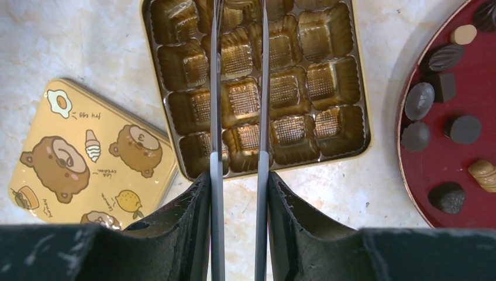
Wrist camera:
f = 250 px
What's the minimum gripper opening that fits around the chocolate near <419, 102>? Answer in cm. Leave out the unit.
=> 2.6
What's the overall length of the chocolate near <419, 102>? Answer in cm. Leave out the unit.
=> 3.7
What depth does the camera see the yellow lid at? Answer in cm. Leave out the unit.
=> 30.5
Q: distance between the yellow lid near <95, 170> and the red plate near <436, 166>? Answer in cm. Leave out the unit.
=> 38.9
